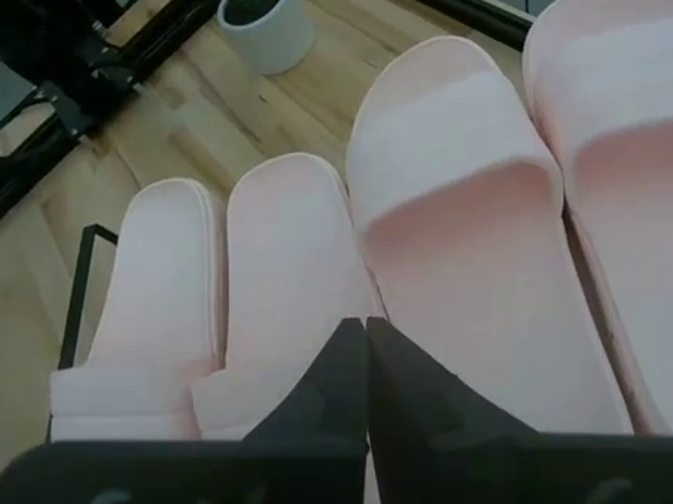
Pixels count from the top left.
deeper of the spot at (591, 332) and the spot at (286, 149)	the spot at (286, 149)
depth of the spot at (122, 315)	28.7 centimeters
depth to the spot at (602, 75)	21.1 centimeters
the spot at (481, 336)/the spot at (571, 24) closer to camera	the spot at (481, 336)
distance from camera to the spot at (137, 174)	61.0 centimeters
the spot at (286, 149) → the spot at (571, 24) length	33.9 centimeters
